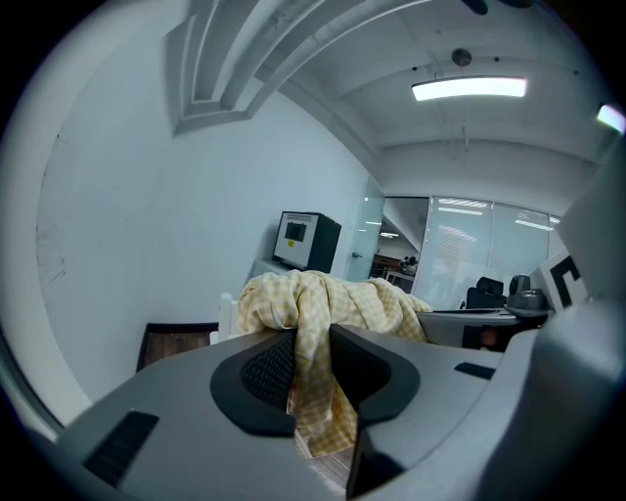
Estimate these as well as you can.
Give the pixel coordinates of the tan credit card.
no tan credit card in this image
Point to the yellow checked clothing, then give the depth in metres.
(334,303), 0.12 m
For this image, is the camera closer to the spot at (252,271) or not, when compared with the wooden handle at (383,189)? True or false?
not found
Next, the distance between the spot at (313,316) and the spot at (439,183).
3.06 m
